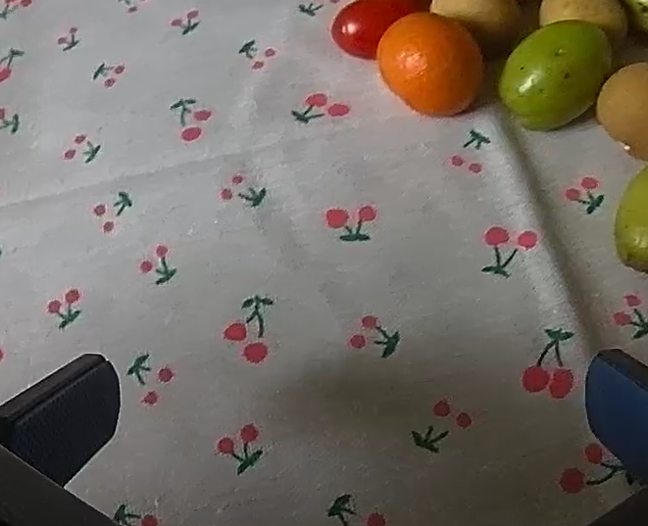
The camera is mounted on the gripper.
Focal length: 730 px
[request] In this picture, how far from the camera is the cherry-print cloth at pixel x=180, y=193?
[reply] 21.4 centimetres
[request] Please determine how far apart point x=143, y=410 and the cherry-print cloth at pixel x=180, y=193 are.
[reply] 6.7 centimetres
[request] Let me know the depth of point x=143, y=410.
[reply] 18.3 centimetres
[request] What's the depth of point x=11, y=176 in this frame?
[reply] 22.8 centimetres
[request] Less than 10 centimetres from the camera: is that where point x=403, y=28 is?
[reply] no
